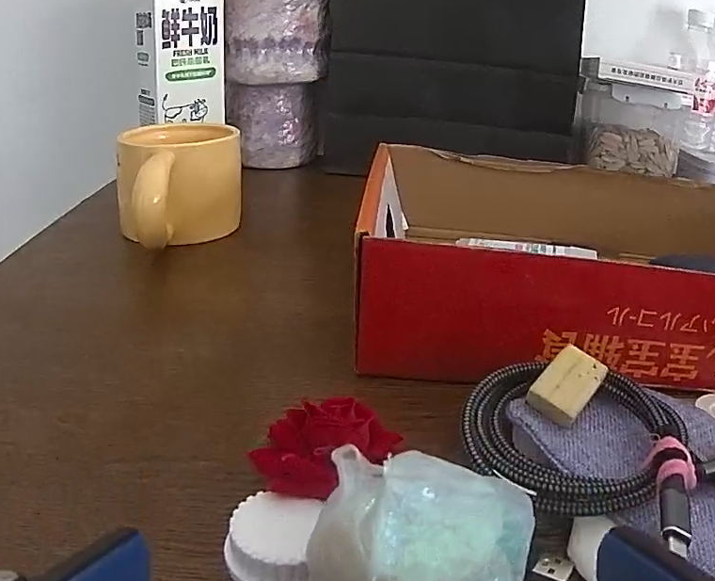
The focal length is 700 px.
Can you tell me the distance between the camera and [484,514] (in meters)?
0.177

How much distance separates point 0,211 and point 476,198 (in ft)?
2.271

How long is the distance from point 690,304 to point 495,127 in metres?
0.430

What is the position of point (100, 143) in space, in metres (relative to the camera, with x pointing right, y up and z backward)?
(-0.328, 0.192, -0.846)

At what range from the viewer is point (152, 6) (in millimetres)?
607

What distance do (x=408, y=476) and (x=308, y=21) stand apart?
59.8 centimetres

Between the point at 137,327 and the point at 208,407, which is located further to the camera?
the point at 137,327

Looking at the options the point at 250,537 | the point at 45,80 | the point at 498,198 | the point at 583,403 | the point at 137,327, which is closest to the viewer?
the point at 250,537

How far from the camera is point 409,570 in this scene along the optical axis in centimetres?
16.1

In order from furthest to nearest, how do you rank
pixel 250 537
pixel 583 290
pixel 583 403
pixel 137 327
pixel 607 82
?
pixel 607 82 > pixel 137 327 > pixel 583 290 > pixel 583 403 > pixel 250 537

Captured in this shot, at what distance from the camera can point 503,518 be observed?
0.586ft

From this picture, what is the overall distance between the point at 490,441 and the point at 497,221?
0.297 m

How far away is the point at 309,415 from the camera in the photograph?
24.4 centimetres

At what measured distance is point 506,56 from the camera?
0.671 meters

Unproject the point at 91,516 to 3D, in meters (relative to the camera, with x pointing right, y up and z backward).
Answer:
(-0.099, -0.082, -0.238)

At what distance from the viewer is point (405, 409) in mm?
315

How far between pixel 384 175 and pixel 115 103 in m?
0.523

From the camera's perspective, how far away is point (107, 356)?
13.81 inches

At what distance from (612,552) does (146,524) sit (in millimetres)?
175

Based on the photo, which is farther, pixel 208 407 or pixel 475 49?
pixel 475 49

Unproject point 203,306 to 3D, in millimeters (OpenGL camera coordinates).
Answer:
(-91, -9, -411)

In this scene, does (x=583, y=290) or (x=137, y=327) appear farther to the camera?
(x=137, y=327)

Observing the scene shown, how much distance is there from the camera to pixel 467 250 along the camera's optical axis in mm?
305
